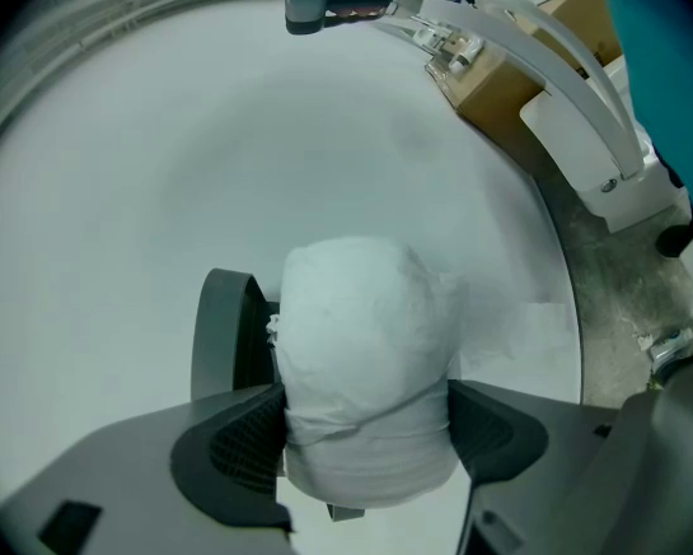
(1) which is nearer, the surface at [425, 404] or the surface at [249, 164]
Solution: the surface at [425, 404]
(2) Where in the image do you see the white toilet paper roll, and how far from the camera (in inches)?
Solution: [361, 350], 2.6 inches
